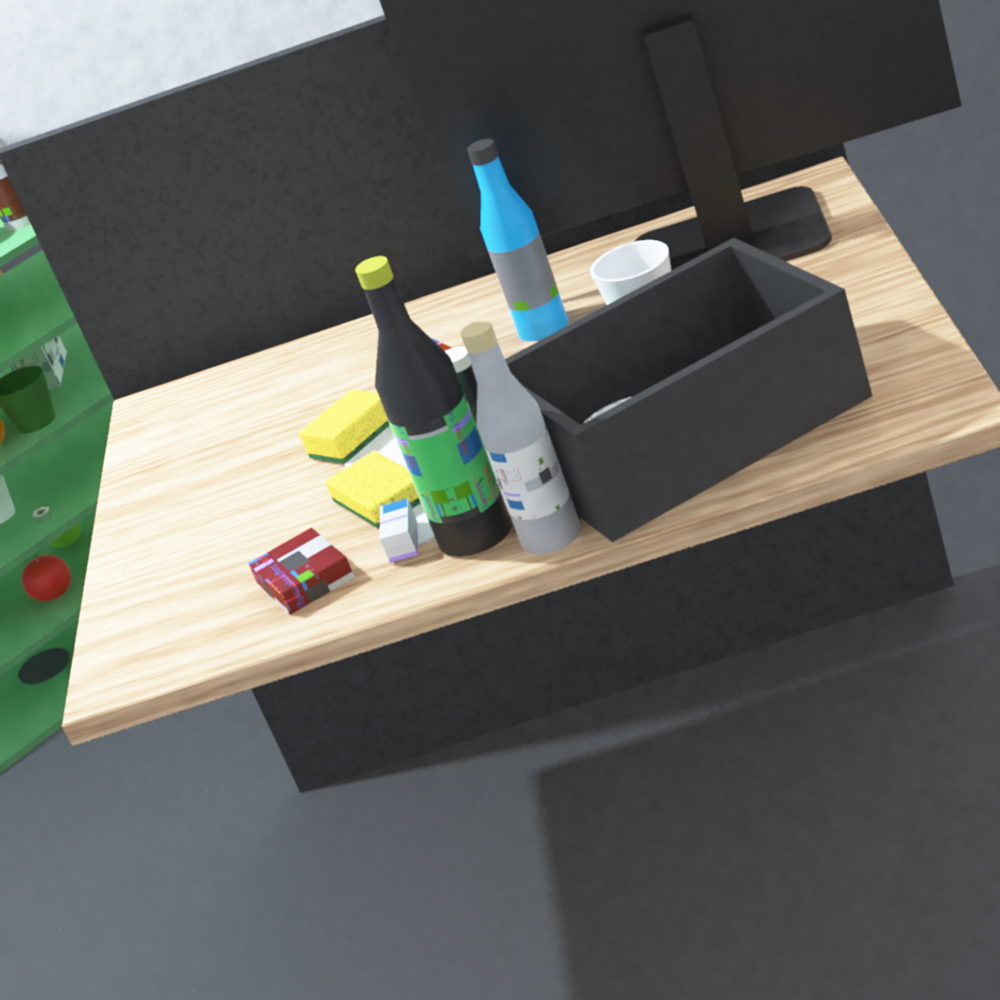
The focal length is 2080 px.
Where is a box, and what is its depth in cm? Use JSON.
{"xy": [301, 570], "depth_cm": 203.1}
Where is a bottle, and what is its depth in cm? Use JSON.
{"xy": [519, 448], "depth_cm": 190.7}
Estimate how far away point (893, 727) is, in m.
2.67
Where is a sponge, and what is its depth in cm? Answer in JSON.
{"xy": [372, 486], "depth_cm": 212.2}
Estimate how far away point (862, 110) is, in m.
2.31
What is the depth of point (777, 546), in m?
2.82
